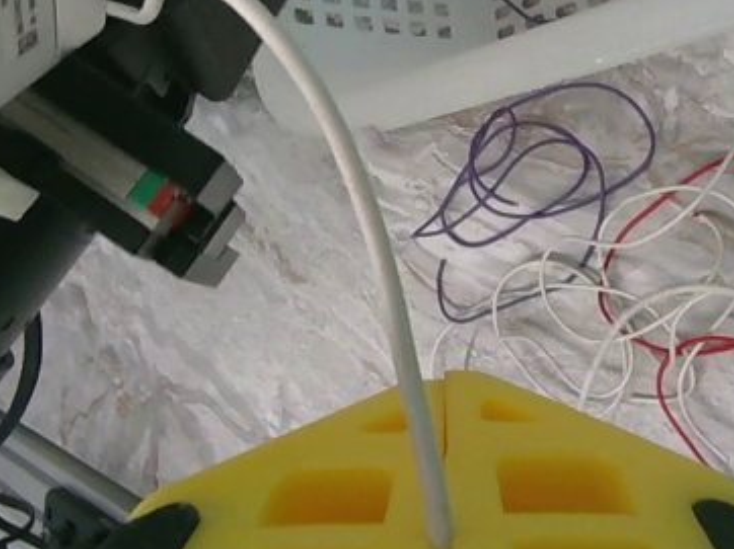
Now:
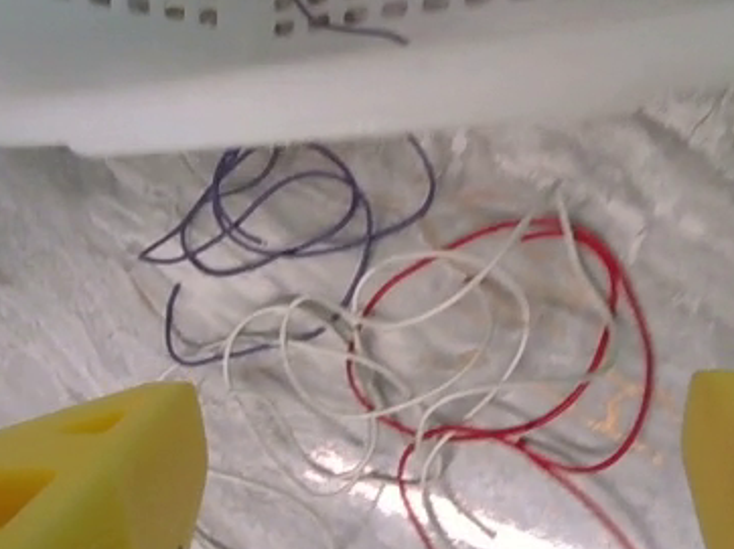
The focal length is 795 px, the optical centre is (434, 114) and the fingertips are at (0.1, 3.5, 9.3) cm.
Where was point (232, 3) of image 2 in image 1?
[461, 18]
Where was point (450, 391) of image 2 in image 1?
[693, 306]
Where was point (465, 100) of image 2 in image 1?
[681, 25]
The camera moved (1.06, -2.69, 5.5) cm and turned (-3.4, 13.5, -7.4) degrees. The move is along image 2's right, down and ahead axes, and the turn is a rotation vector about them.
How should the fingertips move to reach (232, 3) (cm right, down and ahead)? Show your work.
In image 1: (461, 18)
Lens distortion: small
With the camera's turn undone = (461, 18) rotated by (3.4, -13.5, 7.4) degrees = (287, -40)
Parallax in x = 287 − 232 = 55 px
Pixels from centre = 287 − 434 = -147 px
Depth = (focal length × move right − pixels from centre × move ahead) ÷ parallax = (795 × 1.06 − (-147) × 5.5) ÷ 55 = (842.7 − (-808.5)) ÷ 55 = 1651.2 ÷ 55 = 30.0 cm
Right of the camera = (x − centre x) × depth ÷ focal length = (232 − 434) × 30.0 ÷ 795 = -7.6 cm
Down from the camera = (y − centre y) × depth ÷ focal length = (3 − 114) × 30.0 ÷ 795 = -4.2 cm
Offset = (right, down, depth) − fingertips = (-7.6, -4.2, 30.0) − (0.1, 3.5, 9.3) = (-7.7, -7.7, 20.7) cm
Between the fingers? no
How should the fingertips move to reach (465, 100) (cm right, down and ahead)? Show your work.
In image 1: (681, 25)
Lens distortion: small
With the camera's turn undone = (681, 25) rotated by (3.4, -13.5, 7.4) degrees = (500, 1)
Parallax in y = 1 − 100 = -99 px
Pixels from centre = 1 − 114 = -113 px
Depth = (focal length × move down − pixels from centre × move ahead) ÷ parallax = (795 × (-2.69) − (-113) × 5.5) ÷ (-99) = (-2138.55 − (-621.5)) ÷ (-99) = -1517.05 ÷ (-99) = 15.3 cm
Right of the camera = (x − centre x) × depth ÷ focal length = (465 − 434) × 15.3 ÷ 795 = 0.6 cm
Down from the camera = (y − centre y) × depth ÷ focal length = (100 − 114) × 15.3 ÷ 795 = -0.3 cm
Offset = (right, down, depth) − fingertips = (0.6, -0.3, 15.3) − (0.1, 3.5, 9.3) = (0.5, -3.8, 6.0) cm
Between the fingers? no
